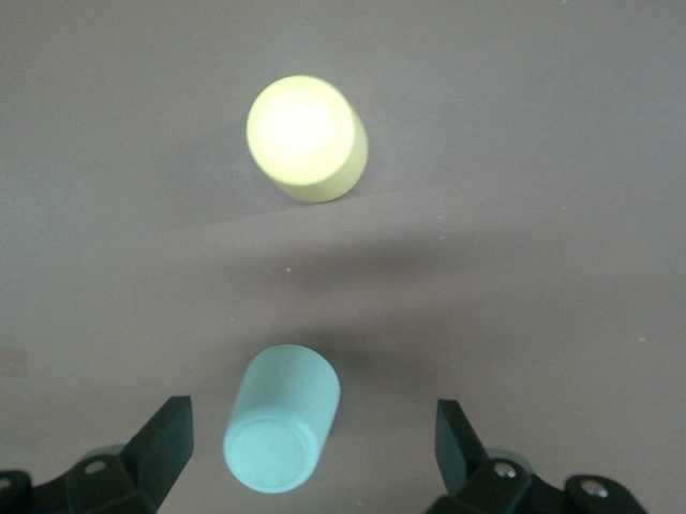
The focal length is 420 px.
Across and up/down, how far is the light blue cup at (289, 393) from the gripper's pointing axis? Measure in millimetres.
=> left 23 mm / down 36 mm
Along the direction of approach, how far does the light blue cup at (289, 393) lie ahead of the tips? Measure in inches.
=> 3.7 in
